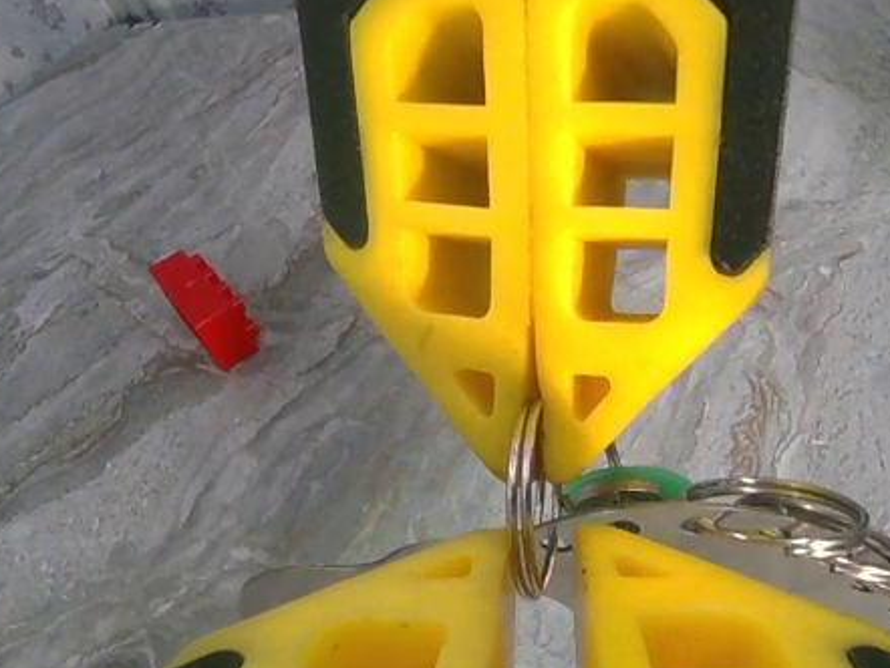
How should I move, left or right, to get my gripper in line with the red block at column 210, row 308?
left
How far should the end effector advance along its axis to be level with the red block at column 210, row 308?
approx. 24.8 cm
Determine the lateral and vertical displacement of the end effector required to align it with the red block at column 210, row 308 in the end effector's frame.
left 14.9 cm, then down 9.8 cm
